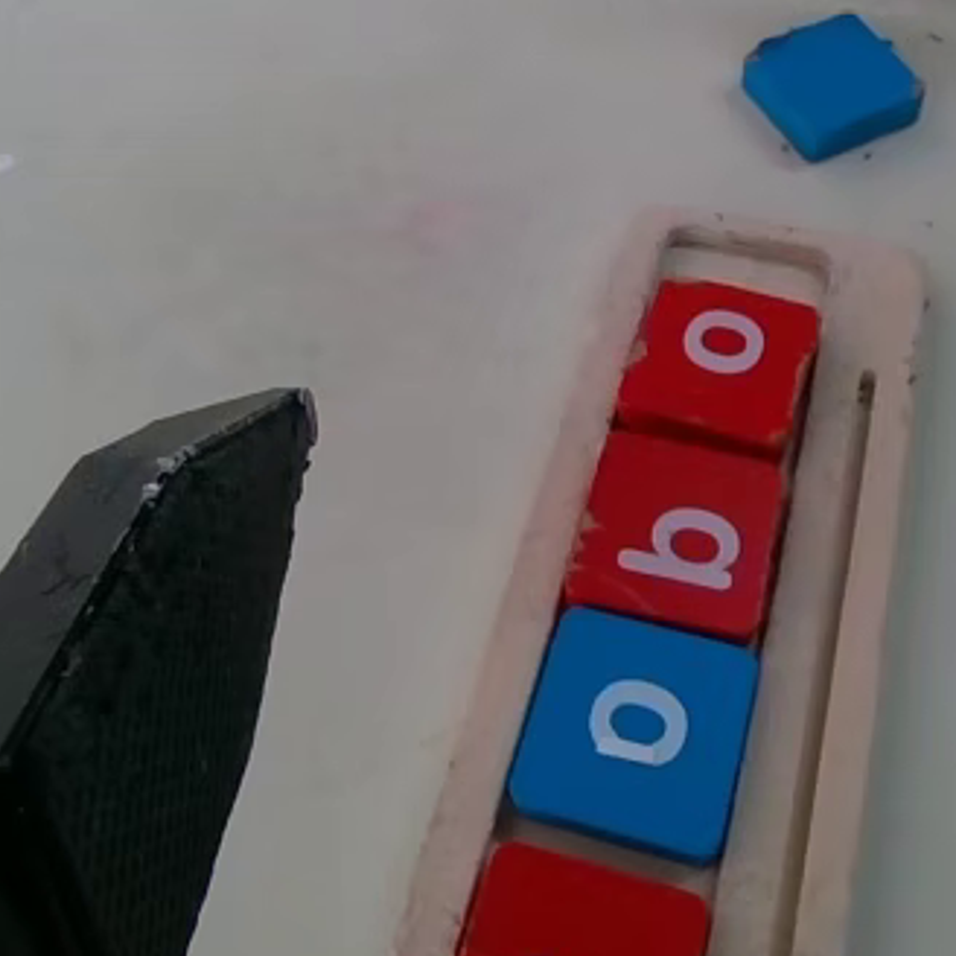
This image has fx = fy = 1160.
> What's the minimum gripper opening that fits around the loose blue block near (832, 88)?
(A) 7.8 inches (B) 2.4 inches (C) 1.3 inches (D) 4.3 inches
C
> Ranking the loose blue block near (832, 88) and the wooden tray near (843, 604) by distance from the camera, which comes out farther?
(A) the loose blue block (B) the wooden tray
A
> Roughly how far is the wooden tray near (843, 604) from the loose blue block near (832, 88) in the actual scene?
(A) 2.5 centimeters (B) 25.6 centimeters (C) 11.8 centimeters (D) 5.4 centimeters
C
